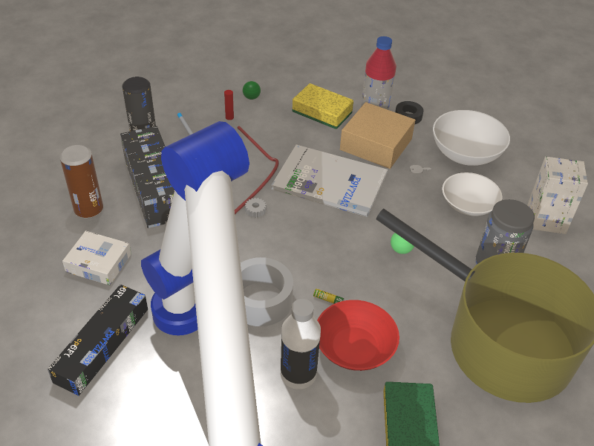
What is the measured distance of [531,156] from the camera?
146.7 cm

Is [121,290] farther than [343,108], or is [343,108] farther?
[343,108]

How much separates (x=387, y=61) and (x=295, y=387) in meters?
0.697

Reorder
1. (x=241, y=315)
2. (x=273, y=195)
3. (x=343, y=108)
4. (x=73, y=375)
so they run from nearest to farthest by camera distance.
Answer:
(x=241, y=315) < (x=73, y=375) < (x=273, y=195) < (x=343, y=108)

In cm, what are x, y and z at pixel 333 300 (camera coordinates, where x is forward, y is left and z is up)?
(117.5, -6.0, -12.7)

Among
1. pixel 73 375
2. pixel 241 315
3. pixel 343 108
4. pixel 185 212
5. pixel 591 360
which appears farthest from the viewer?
pixel 343 108

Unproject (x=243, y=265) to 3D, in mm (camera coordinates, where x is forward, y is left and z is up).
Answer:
(1172, 87, -70)

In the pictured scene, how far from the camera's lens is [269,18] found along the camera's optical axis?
5.949ft

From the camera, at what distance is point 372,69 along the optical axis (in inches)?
56.69

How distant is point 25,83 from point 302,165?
66.6 centimetres

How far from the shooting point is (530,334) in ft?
3.768

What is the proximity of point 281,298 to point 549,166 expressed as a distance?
52.9 cm

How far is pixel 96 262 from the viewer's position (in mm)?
1191

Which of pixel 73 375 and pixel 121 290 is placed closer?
pixel 73 375

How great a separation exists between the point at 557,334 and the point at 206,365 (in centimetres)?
65.6

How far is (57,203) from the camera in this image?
1.327 metres

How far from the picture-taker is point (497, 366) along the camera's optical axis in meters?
1.025

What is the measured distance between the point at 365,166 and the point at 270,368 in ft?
1.618

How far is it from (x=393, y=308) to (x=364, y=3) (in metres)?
1.004

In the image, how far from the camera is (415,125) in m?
1.525

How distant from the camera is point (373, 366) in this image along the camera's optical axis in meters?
1.059

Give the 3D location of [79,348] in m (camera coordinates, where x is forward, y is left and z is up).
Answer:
(1.061, 0.321, -0.185)

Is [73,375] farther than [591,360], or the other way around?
[591,360]
